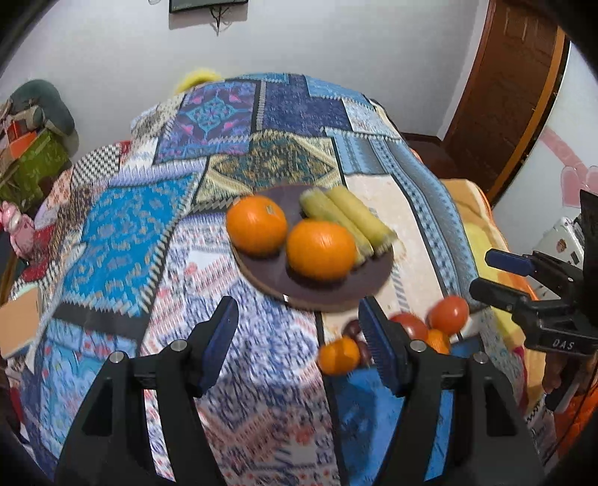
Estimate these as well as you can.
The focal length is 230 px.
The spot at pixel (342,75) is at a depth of 1194 mm.
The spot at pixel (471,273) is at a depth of 262 mm.
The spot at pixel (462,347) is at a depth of 199 mm.
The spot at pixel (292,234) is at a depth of 209 mm.
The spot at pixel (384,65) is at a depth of 1171 mm.
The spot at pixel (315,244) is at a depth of 198 mm.
